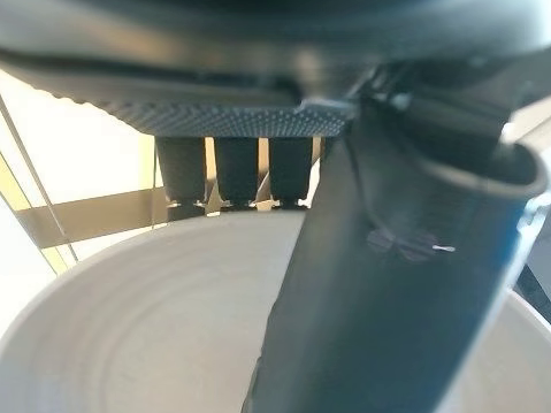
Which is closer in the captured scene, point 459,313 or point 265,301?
point 459,313

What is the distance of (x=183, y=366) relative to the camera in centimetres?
13.6

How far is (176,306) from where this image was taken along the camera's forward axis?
0.124m

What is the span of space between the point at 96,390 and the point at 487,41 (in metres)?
0.157

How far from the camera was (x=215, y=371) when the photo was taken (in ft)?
0.448

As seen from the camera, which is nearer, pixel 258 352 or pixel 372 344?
pixel 372 344

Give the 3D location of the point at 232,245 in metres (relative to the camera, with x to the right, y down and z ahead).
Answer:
(-0.013, 0.012, 0.106)

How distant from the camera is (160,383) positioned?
0.137 m

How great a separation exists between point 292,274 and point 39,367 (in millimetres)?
99

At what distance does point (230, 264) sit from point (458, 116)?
79 millimetres

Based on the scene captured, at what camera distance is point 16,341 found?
10.5cm

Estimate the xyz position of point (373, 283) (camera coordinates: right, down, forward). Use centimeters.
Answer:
(1.7, 1.4, 6.1)

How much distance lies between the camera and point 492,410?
112 mm

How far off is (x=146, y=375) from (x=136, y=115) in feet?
0.358

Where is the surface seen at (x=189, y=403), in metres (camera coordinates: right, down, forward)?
(-0.036, 0.082, 0.139)

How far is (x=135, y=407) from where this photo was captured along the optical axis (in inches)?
5.38

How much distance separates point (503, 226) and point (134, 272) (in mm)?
98

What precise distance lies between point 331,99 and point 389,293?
35 millimetres

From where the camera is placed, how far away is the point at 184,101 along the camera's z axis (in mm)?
64

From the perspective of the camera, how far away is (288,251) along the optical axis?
0.358ft

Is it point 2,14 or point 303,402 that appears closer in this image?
point 2,14

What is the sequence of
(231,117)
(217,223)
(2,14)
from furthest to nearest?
1. (217,223)
2. (231,117)
3. (2,14)

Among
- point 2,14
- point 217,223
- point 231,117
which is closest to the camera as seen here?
point 2,14
